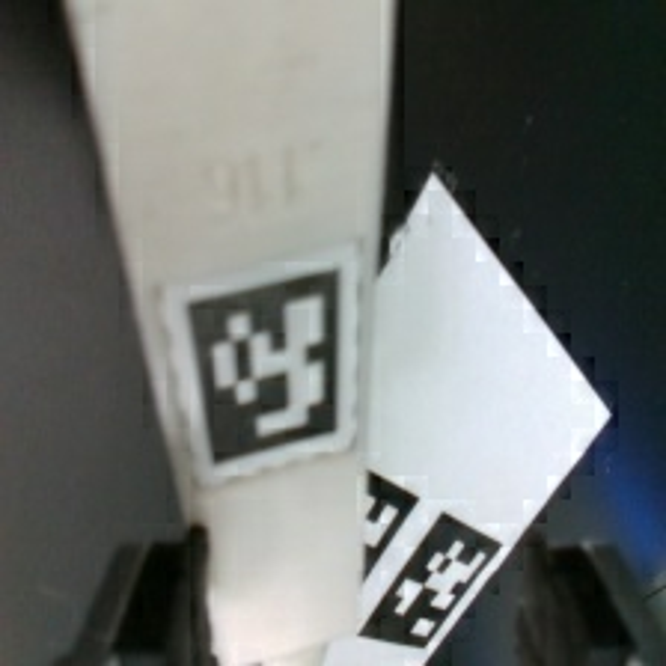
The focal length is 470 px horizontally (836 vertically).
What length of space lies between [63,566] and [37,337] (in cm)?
4.3

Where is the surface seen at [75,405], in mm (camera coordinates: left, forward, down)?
(54, 98, 9)

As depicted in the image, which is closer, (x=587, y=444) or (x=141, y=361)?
(x=141, y=361)

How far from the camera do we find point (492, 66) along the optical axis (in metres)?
0.10

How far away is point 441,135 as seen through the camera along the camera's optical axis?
0.340ft

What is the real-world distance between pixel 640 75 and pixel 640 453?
5.68 inches

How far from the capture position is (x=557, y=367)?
6.43 inches

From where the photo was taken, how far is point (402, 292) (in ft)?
0.39

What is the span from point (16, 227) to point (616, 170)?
0.14 m

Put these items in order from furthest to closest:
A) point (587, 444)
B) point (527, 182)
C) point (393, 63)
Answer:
1. point (587, 444)
2. point (527, 182)
3. point (393, 63)

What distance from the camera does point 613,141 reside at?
0.13 m

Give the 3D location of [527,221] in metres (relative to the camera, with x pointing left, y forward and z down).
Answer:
(-0.051, 0.126, -0.016)

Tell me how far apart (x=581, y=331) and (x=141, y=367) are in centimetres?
13.8

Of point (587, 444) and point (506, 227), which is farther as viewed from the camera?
point (587, 444)

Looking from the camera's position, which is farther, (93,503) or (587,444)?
(587,444)

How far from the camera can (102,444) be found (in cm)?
10.5

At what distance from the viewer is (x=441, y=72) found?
0.10 metres

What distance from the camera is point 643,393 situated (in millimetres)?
200

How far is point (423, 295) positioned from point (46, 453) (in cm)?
9.0

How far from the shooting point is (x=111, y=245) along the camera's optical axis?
87mm

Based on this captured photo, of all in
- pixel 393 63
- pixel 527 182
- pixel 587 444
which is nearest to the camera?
pixel 393 63

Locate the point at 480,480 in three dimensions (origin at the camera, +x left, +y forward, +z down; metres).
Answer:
(-0.054, 0.177, 0.032)
